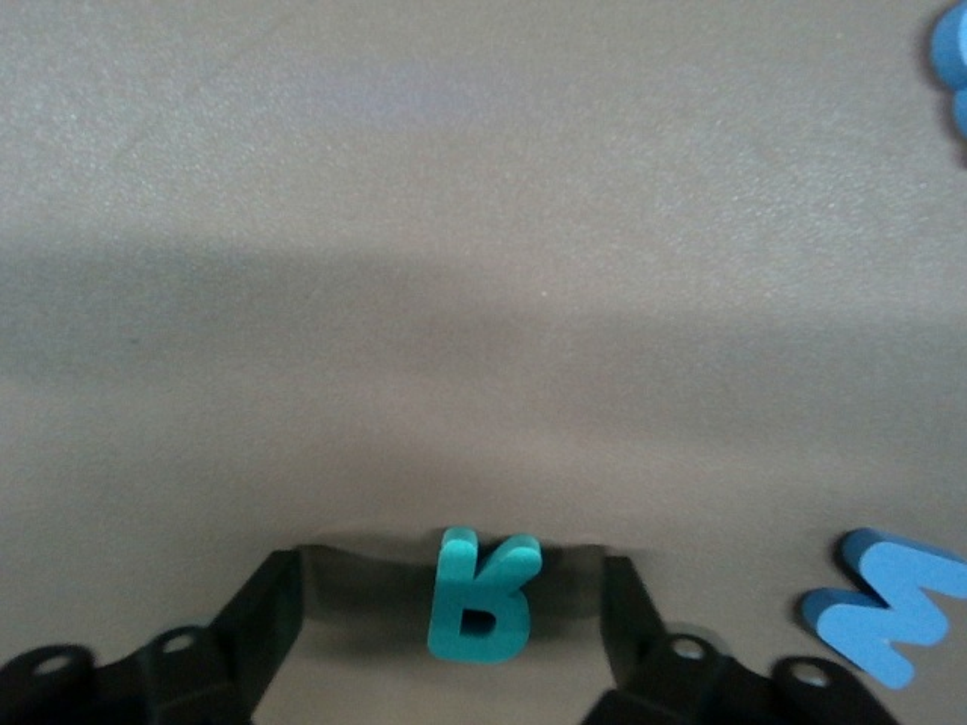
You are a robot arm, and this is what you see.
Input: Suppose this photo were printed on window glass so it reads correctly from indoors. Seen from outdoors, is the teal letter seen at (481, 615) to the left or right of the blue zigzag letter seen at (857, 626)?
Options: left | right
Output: right
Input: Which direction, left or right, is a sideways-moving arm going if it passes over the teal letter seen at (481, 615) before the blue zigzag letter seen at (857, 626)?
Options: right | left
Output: right
